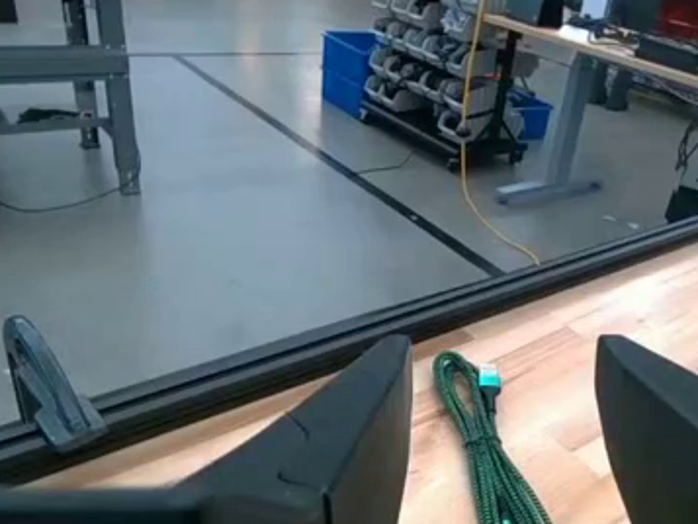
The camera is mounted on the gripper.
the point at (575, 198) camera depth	3.1 m
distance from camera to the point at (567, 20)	2.7 m
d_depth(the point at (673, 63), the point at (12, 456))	1.7 m
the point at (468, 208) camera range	2.8 m
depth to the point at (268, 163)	3.1 m
